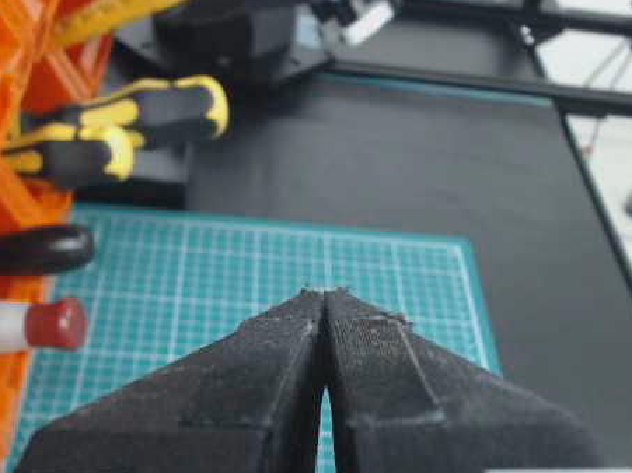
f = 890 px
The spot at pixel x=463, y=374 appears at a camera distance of 0.10 m.
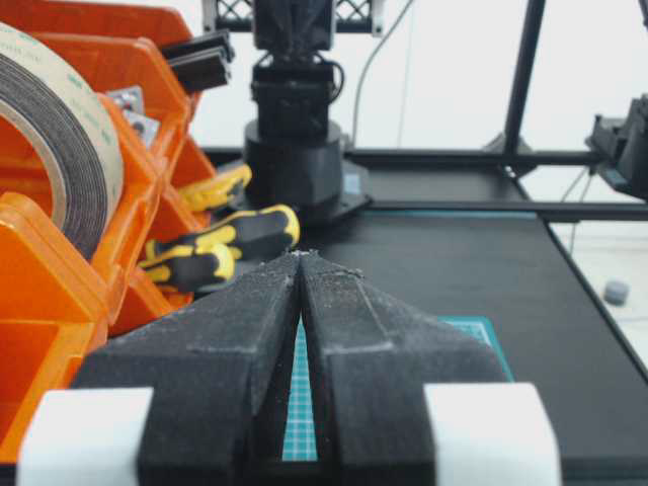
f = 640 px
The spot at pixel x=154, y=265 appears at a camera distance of 0.38 m.
